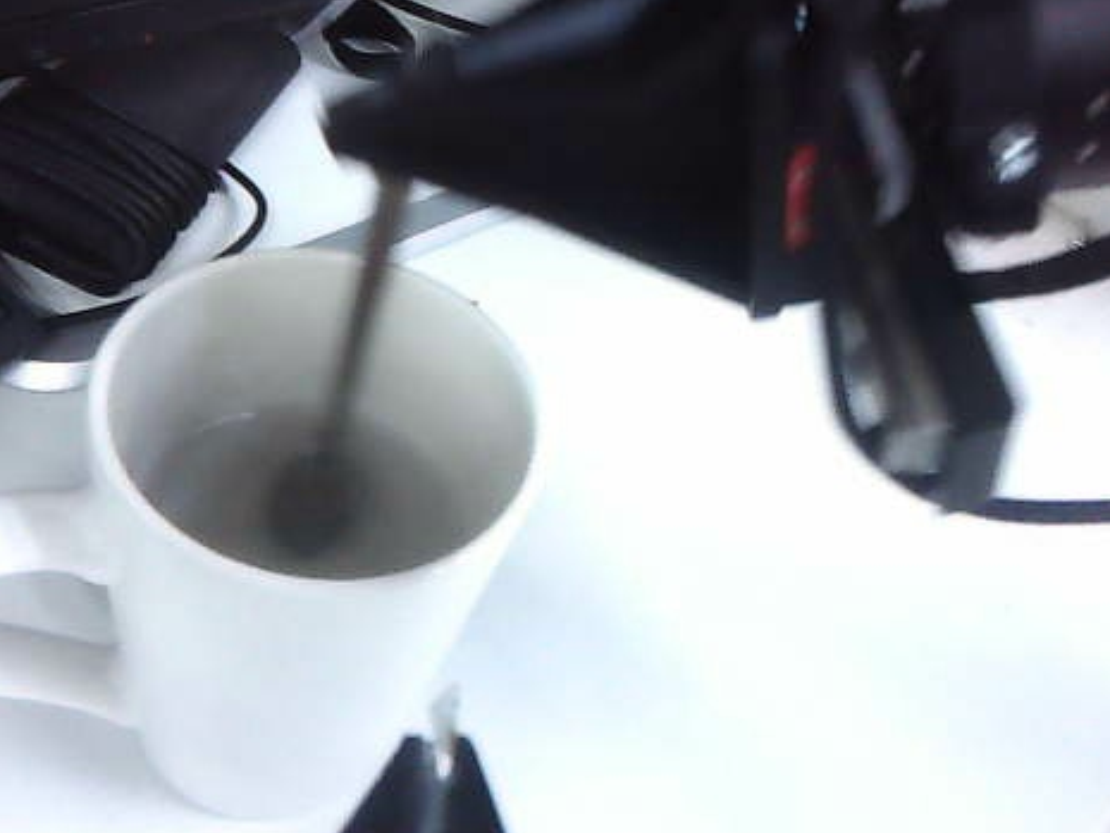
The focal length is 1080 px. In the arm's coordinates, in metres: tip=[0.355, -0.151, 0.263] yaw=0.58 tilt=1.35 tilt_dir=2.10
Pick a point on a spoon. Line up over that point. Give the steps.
Spoon: pixel (356, 337)
Where the gripper would land: below the picture
Error right in the picture ≈ -0.017 m
Error up in the picture ≈ 0.126 m
Picture right, in the arm's axes = (cos(yaw), sin(yaw)) = (cos(0.58), sin(0.58)) = (0.836, 0.548)
Picture up, in the arm's axes = (-sin(yaw), cos(yaw)) = (-0.548, 0.836)
Move = error right × picture right + error up × picture up = -0.017 × (0.836, 0.548) + 0.126 × (-0.548, 0.836) = (-0.083, 0.096) m
New position = tip + move = (0.355, -0.151) + (-0.083, 0.096) = (0.272, -0.055) m
Distance to move = √((-0.083)² + 0.096²) = 0.127 m
Lined up to begin with (within 0.02 m)? 0.127 ≥ 0.02, so no
